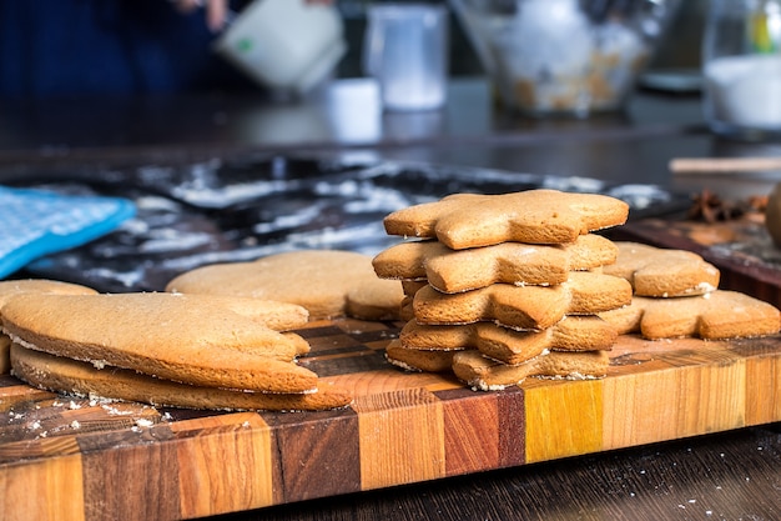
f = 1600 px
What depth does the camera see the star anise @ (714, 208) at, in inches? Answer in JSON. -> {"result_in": 30.4}
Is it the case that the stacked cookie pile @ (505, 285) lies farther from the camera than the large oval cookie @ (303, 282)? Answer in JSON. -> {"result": false}
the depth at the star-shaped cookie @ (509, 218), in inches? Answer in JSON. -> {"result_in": 21.5}
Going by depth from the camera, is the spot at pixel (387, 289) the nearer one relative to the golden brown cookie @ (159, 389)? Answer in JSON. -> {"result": false}
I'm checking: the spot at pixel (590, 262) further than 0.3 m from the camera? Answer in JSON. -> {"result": true}
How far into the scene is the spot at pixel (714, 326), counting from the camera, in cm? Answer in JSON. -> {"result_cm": 58.3}
